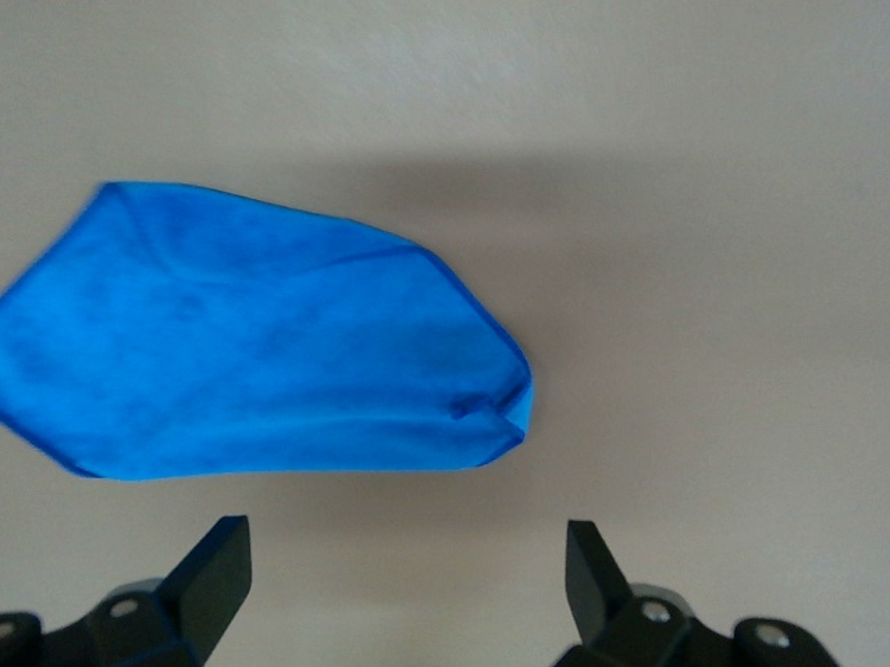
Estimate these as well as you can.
- Am I, at my fingertips, closer than 50 centimetres to the blue cloth at pixel (199, 332)?
- Yes.
